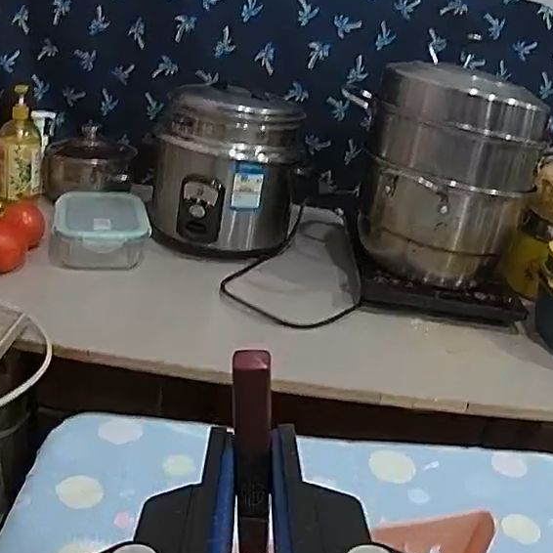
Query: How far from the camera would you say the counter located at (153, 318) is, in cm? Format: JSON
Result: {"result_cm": 79.8}
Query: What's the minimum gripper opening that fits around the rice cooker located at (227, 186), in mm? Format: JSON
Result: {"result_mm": 229}
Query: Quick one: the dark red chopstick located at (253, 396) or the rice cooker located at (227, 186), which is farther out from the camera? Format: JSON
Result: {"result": "rice cooker"}
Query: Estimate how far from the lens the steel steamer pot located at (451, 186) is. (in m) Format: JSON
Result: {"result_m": 0.816}
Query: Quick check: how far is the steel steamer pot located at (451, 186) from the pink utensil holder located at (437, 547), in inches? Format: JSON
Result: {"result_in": 22.1}
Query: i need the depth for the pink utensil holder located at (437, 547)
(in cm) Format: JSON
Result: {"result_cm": 38.7}
